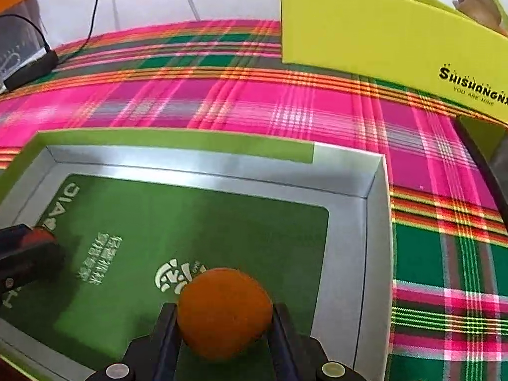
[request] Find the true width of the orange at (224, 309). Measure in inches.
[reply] ~1.4 inches.
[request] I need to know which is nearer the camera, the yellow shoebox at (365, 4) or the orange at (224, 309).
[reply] The orange.
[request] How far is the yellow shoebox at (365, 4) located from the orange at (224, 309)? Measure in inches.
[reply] ~10.9 inches.
